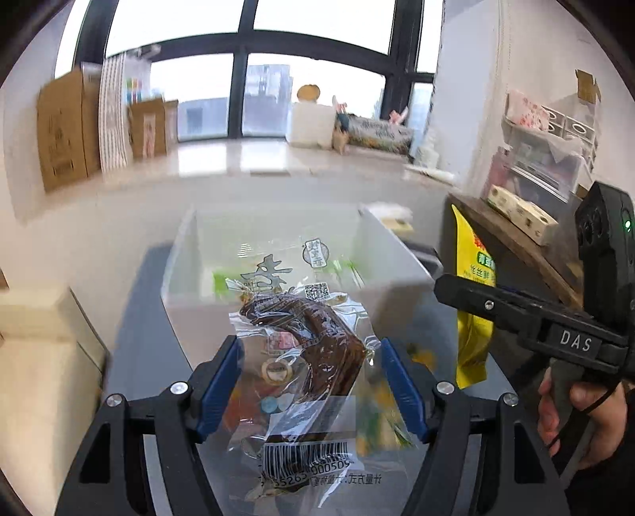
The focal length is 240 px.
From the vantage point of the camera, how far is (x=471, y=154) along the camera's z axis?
0.617 meters

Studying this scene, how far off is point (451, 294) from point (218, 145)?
892 mm

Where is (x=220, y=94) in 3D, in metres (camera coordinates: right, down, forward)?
(-0.386, -0.745, 0.754)

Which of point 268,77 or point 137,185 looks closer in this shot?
point 137,185

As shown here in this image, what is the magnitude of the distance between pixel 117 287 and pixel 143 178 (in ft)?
1.058

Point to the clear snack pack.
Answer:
(302,357)

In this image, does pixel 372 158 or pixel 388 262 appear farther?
pixel 372 158

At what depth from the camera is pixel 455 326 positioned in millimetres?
369

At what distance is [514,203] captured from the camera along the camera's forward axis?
1.811 feet

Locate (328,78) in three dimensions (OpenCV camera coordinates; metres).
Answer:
(0.066, -0.873, 0.828)

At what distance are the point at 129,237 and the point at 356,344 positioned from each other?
1.969 ft

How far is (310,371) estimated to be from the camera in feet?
0.382

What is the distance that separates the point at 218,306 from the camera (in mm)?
199

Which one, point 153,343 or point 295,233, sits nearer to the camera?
point 153,343

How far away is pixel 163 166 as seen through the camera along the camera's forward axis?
511 mm

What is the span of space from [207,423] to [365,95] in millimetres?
1273

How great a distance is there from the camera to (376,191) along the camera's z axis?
0.605 m

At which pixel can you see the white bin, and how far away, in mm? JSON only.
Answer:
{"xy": [191, 254], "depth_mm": 318}

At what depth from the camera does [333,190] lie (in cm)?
57.1
